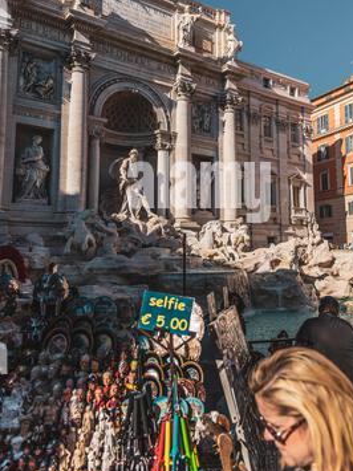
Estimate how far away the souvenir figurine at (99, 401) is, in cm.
369.5
